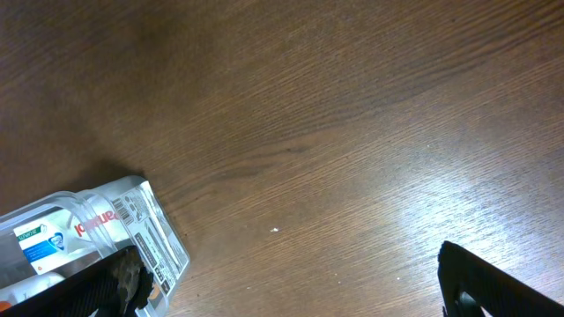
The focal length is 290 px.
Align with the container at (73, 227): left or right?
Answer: The answer is left.
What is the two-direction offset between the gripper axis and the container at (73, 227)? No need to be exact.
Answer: It's 19 centimeters left and 10 centimeters down in the gripper's frame.
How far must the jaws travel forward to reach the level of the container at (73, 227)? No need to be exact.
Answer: 14 centimeters or so.
